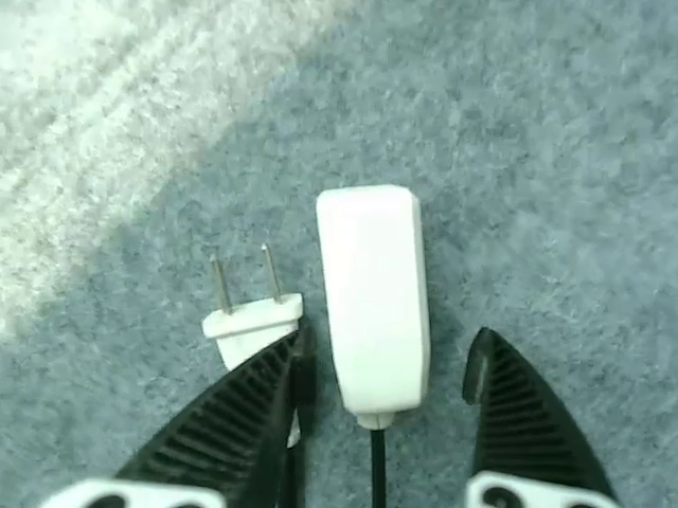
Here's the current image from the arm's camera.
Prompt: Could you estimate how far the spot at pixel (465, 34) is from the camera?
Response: 13.3 centimetres

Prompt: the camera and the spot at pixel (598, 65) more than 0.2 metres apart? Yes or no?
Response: no

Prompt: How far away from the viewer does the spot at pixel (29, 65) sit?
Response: 12.6 centimetres

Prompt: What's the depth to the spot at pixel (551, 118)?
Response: 13.9 centimetres

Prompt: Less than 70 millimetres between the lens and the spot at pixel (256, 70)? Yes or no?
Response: no

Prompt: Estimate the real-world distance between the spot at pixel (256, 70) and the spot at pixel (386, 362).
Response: 8.5 centimetres

